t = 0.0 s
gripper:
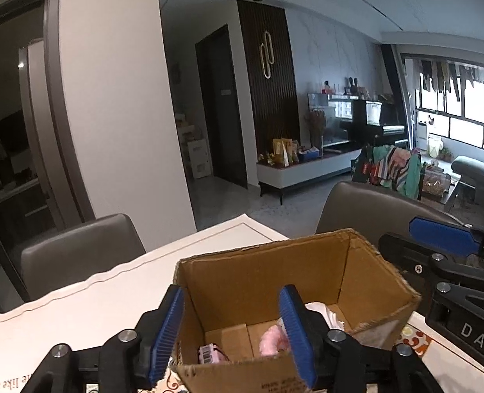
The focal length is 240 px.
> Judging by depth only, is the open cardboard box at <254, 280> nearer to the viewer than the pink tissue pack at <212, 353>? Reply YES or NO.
NO
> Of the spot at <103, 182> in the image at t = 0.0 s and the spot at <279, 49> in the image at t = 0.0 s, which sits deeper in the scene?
The spot at <279, 49> in the image at t = 0.0 s
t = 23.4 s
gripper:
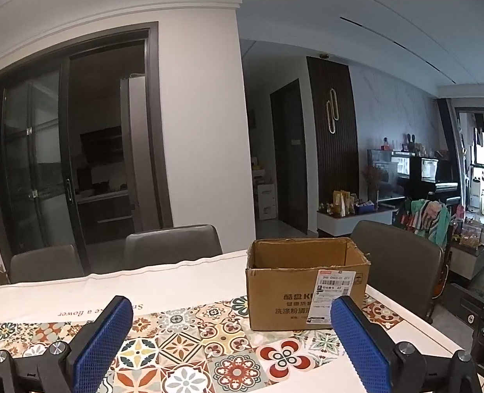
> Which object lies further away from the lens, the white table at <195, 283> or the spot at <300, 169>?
The spot at <300, 169>
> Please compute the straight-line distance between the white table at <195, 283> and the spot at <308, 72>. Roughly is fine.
2775 millimeters
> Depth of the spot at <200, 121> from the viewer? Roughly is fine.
1558 millimeters
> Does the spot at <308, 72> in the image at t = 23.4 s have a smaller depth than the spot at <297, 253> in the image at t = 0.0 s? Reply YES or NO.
NO
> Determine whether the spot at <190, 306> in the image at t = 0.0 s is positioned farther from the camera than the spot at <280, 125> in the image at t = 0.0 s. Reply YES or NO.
NO
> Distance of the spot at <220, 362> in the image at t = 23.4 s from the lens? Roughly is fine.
356 millimeters
